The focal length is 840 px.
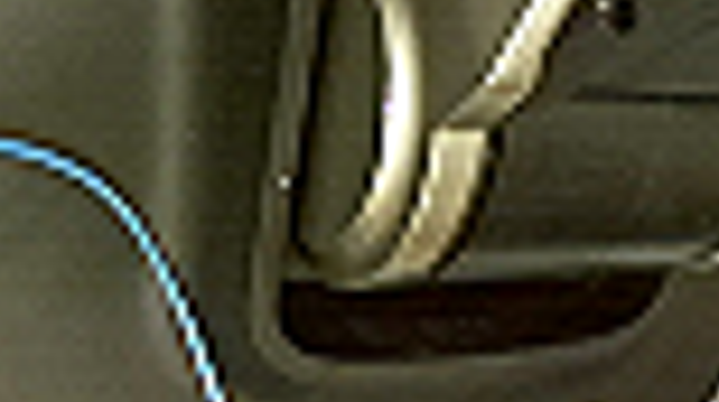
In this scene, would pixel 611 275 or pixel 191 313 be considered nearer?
pixel 191 313

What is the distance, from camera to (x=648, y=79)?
0.228m

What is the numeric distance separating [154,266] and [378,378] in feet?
0.315

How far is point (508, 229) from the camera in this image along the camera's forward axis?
26.1 centimetres

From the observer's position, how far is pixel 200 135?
0.929ft

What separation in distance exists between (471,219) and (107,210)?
4.79 inches

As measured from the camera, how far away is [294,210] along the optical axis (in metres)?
0.285

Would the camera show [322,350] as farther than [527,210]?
Yes

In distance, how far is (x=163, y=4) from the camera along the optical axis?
276 mm

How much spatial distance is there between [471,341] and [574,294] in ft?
0.241

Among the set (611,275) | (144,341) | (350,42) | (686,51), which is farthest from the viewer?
(611,275)

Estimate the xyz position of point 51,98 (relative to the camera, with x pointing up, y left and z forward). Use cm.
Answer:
(3.3, 10.0, 26.6)

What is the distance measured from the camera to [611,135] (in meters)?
0.264

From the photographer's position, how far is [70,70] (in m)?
0.267

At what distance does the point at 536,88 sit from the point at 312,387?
0.529 feet

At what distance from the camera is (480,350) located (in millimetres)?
349

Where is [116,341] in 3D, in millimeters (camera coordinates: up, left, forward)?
(-50, 87, 293)

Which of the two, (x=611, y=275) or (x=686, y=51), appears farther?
(x=611, y=275)

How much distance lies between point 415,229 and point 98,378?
13.2 cm

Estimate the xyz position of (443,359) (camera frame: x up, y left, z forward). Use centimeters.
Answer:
(-6.3, -3.3, 33.7)

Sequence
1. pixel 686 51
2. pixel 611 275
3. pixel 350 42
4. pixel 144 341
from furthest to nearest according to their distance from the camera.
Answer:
pixel 611 275 → pixel 144 341 → pixel 350 42 → pixel 686 51

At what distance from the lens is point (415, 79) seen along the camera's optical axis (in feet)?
0.784

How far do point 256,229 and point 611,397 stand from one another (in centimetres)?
23.1
